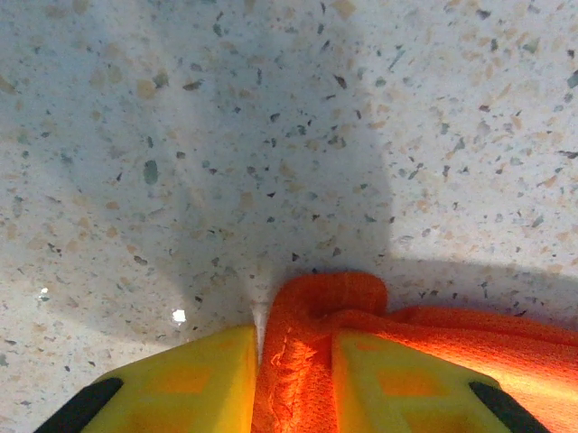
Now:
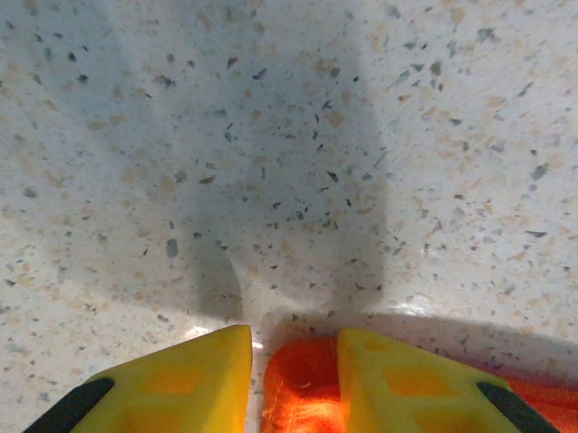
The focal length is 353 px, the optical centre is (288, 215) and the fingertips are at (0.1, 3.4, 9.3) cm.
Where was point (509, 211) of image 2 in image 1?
[541, 126]
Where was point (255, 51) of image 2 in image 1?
out of view
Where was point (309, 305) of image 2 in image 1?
[312, 241]
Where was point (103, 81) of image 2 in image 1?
out of view
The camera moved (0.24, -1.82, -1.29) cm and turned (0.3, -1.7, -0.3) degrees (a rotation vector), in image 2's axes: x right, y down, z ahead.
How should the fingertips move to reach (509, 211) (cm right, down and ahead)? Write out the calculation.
Same point in image 1: (541, 126)
Lens distortion: small
Without the rotation = (541, 126) rotated by (-0.3, 1.7, 0.3) degrees = (557, 127)
Shift in y = 127 − 211 = -84 px
Pixels from centre = 127 − 215 = -88 px
Depth = (focal length × move down − pixels from centre × move ahead) / shift = (353 × (-1.82) − (-88) × (-1.29)) / (-84) = (-642.46 − 113.52) / (-84) = -755.98 / (-84) = 9.0 cm
Right of the camera = (x − centre x) × depth / focal length = (509 − 288) × 9.0 / 353 = 5.6 cm
Down from the camera = (y − centre y) × depth / focal length = (211 − 215) × 9.0 / 353 = -0.1 cm
From the fingertips = (right, down, depth) − fingertips = (5.6, -0.1, 9.0) − (0.1, 3.4, 9.3) = (5.5, -3.5, -0.3) cm
If I closed now, would that point be between the fingertips? no
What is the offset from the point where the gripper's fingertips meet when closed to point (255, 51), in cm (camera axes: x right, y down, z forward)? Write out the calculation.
Same point in image 1: out of view, so can't triangulate
Depth by eye ≈ 7.8 cm
Right of the camera = (x − centre x) × depth / focal length = (255 − 288) × 7.8 / 353 = -0.7 cm
Down from the camera = (y − centre y) × depth / focal length = (51 − 215) × 7.8 / 353 = -3.6 cm
From the fingertips = (right, down, depth) − fingertips = (-0.7, -3.6, 7.8) − (0.1, 3.4, 9.3) = (-0.8, -7.0, -1.5) cm
If I closed now, would that point be between the fingertips? no
